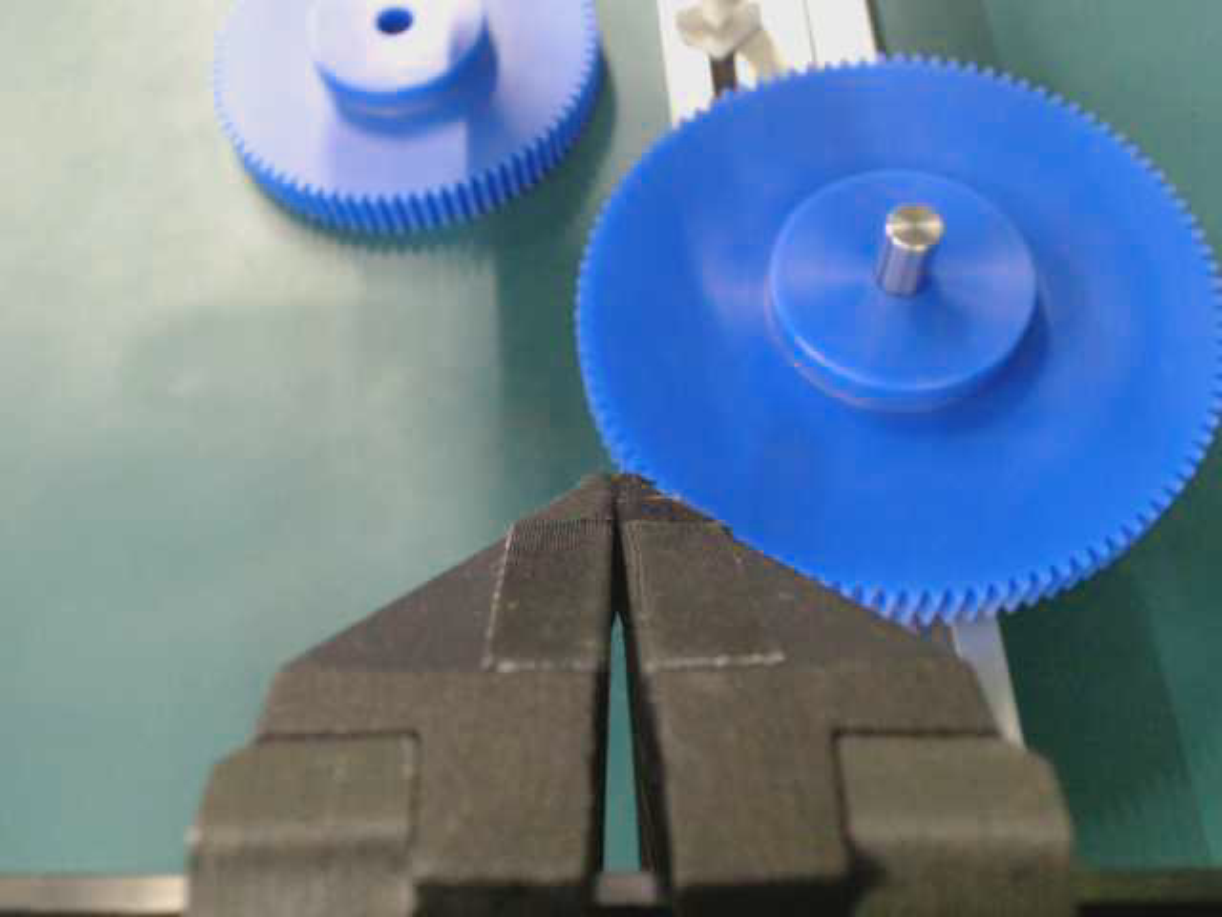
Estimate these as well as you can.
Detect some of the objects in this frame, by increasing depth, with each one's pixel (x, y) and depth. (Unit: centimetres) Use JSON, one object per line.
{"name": "metal shaft", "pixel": [913, 232], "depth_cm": 26.2}
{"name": "blue plastic gear", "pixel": [932, 341], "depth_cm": 27.1}
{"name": "silver metal rail", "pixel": [802, 33], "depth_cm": 36.5}
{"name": "blue plastic gear", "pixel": [367, 117], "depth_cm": 37.0}

